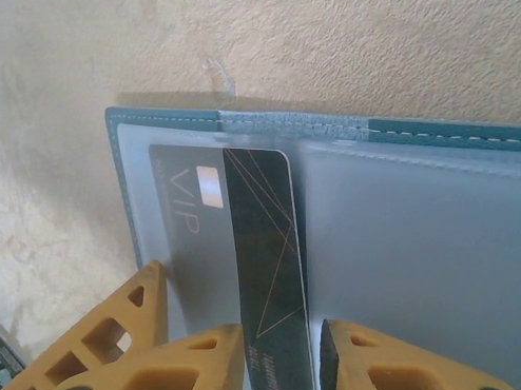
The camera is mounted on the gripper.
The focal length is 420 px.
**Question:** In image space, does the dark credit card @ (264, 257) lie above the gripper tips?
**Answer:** Yes.

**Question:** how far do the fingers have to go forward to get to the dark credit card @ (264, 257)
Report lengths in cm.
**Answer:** Roughly 1.7cm.

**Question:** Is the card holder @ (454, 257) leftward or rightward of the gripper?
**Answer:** For the card holder @ (454, 257), it's right.

